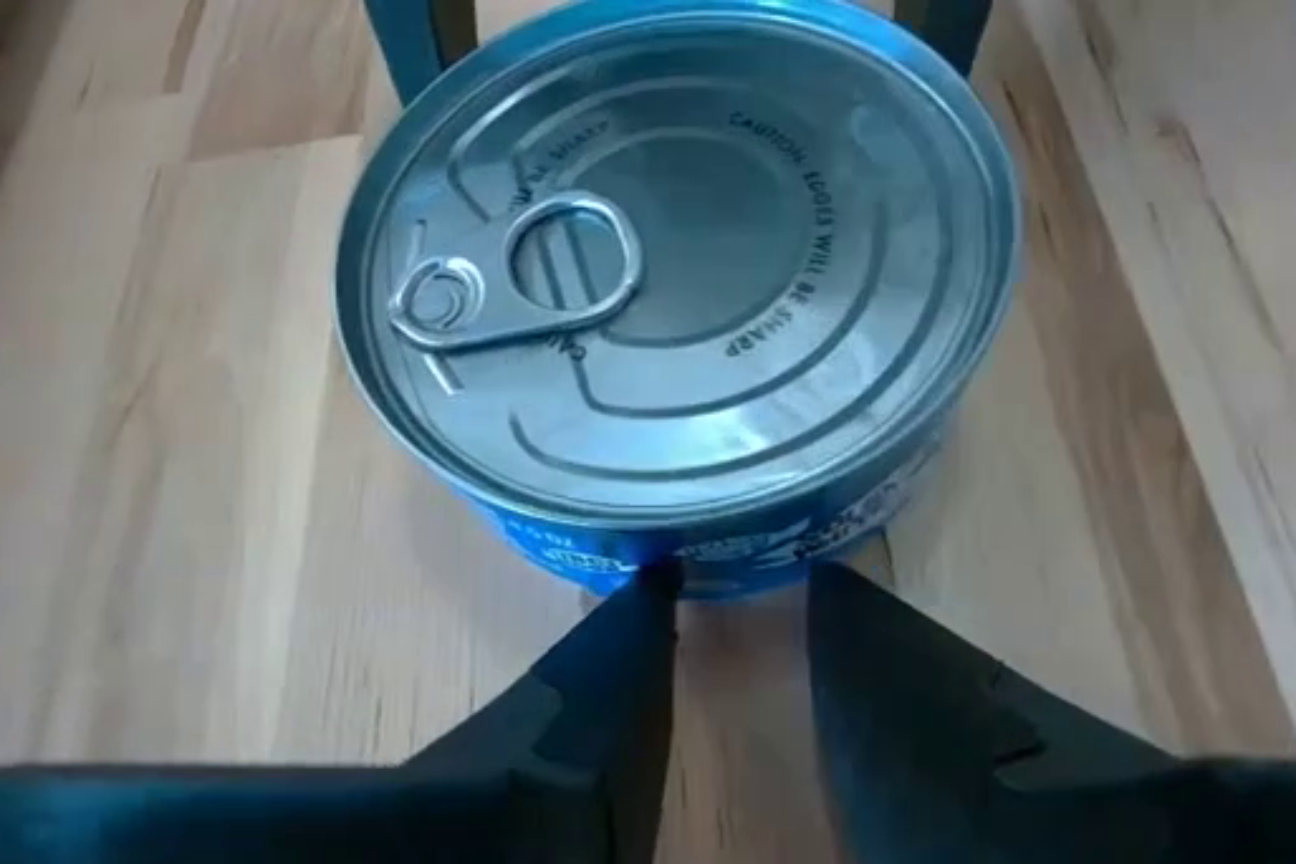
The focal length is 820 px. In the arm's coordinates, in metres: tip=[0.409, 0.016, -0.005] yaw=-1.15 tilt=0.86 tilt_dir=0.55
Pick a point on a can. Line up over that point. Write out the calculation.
Can: pixel (678, 248)
Where the gripper would land: (750, 604)
Error right in the image ≈ -0.004 m
Error up in the image ≈ 0.032 m
Image right, in the arm's axes = (cos(yaw), sin(yaw)) = (cos(-1.15), sin(-1.15)) = (0.408, -0.913)
Image up, in the arm's axes = (-sin(yaw), cos(yaw)) = (0.913, 0.408)
Move = error right · image right + error up · image up = -0.004 · (0.408, -0.913) + 0.032 · (0.913, 0.408) = (0.028, 0.017) m
Target = tip + move = (0.409, 0.016) + (0.028, 0.017) = (0.437, 0.033) m
Distance to move = √(0.028² + 0.017²) = 0.033 m
Lined up already (within 0.02 m)? 0.033 ≥ 0.02, so no
